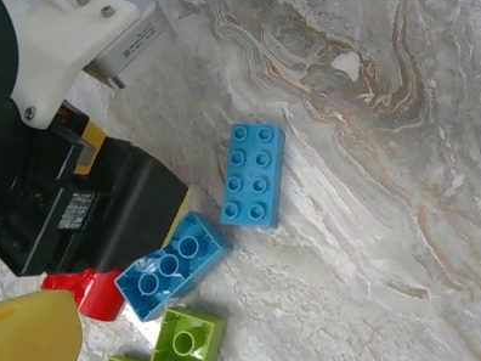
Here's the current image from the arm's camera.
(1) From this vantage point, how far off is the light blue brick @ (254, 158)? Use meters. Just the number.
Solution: 0.292
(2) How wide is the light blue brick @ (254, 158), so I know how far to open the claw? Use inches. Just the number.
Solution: 1.3
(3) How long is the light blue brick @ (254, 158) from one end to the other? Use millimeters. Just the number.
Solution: 62
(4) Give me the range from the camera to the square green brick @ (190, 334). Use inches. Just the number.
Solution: 10.7
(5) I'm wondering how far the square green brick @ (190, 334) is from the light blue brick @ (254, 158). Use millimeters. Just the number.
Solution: 108
